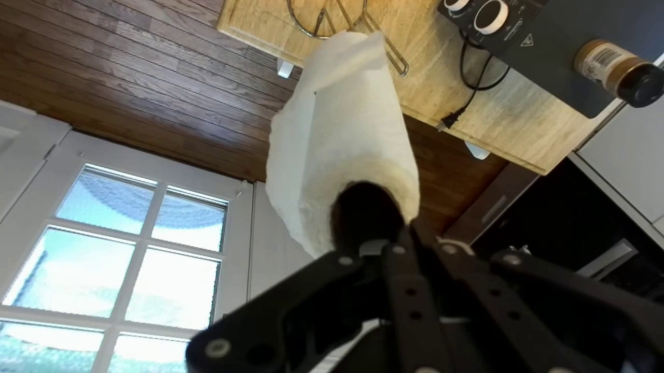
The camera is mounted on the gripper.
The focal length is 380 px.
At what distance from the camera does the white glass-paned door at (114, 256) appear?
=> 136.8 centimetres.
